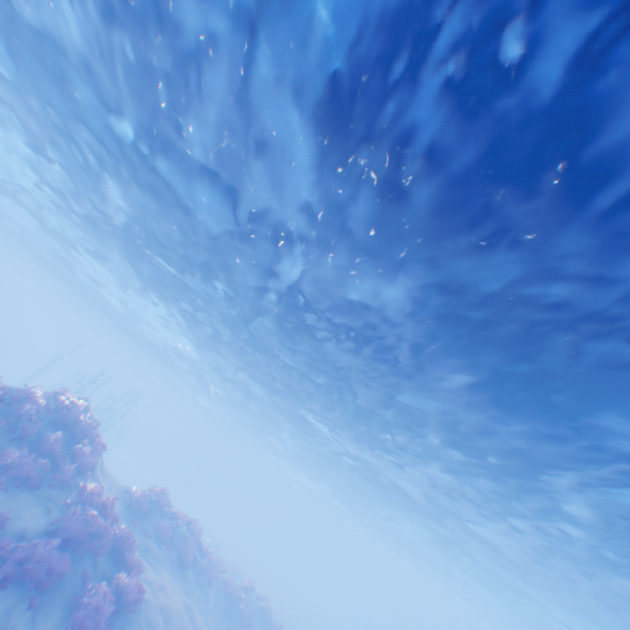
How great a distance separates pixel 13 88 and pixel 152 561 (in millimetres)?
22925

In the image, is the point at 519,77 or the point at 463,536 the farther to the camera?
the point at 463,536

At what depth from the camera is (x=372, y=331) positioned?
510 inches

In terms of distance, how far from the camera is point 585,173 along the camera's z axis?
594 centimetres

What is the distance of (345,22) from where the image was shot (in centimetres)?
626

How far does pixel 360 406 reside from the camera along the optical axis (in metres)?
18.8

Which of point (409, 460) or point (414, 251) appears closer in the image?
point (414, 251)

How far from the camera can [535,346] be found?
925 centimetres

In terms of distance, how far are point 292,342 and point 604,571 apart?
2097cm

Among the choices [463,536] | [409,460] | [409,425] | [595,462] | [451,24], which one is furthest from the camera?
[463,536]

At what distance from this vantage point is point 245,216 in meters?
12.1

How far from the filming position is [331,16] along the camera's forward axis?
631cm

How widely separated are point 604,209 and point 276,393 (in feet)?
76.6

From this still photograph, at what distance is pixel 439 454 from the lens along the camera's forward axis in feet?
58.2

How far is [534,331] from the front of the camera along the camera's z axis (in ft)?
29.3

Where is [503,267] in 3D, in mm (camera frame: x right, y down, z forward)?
(4834, -1224, 8078)

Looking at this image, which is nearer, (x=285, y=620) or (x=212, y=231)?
(x=212, y=231)

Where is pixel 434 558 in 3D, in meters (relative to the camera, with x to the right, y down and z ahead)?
(14.94, 30.43, 39.34)

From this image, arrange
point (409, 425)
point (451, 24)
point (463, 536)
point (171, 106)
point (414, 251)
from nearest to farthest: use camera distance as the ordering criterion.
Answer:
point (451, 24) < point (414, 251) < point (171, 106) < point (409, 425) < point (463, 536)

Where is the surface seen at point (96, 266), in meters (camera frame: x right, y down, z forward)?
(-19.20, -4.29, 27.73)

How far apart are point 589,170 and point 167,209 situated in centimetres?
1511

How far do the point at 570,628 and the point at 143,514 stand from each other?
1534 inches

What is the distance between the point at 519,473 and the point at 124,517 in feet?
62.7
